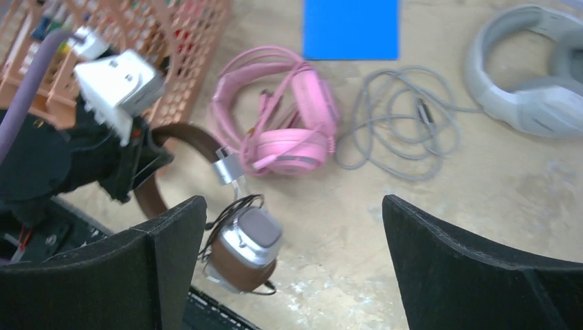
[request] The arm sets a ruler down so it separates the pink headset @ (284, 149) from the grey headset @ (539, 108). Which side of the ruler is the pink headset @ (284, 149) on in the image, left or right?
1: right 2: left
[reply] 2: left
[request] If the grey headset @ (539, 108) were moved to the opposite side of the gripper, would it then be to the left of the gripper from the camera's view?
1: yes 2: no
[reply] 1: yes
